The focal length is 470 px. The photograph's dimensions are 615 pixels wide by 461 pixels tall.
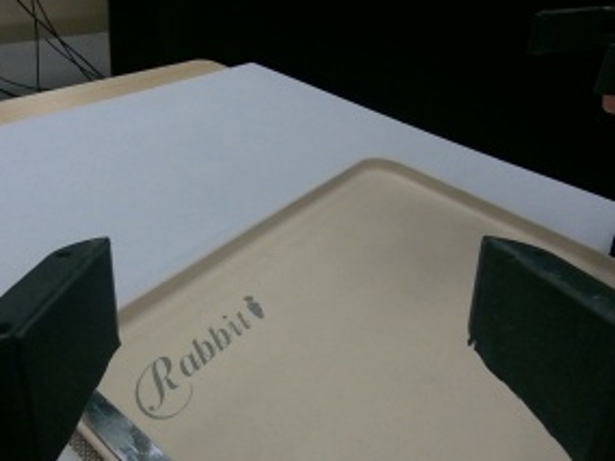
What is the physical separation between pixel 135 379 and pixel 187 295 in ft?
0.23

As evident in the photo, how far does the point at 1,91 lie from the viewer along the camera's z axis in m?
1.39

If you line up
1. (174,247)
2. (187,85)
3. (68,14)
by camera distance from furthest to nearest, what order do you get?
(68,14), (187,85), (174,247)

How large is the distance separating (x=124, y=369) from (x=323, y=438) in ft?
0.36

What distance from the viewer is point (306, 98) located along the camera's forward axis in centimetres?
63.4

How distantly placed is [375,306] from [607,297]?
0.823 ft

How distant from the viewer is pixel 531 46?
0.31 meters

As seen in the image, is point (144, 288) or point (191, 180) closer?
point (144, 288)

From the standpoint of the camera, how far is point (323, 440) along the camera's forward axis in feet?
0.77

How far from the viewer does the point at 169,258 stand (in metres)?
0.32

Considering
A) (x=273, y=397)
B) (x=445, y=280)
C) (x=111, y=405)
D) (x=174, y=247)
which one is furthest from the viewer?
(x=445, y=280)

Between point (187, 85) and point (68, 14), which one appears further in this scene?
point (68, 14)

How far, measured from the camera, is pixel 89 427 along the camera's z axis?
21.0 centimetres

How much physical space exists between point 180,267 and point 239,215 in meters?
0.08

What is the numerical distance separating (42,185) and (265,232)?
188mm

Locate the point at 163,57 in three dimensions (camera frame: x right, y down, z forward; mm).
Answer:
(-424, -510, 1343)

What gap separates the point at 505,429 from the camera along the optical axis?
267 millimetres

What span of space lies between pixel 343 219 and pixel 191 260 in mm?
138

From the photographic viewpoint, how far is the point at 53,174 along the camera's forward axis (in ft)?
1.24

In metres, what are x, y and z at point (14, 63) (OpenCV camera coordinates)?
(-0.923, -0.527, 1.383)

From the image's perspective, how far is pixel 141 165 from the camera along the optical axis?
1.372ft

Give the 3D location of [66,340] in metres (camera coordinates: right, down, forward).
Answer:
(-0.039, 0.018, 0.072)

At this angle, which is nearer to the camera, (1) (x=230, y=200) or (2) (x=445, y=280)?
(2) (x=445, y=280)
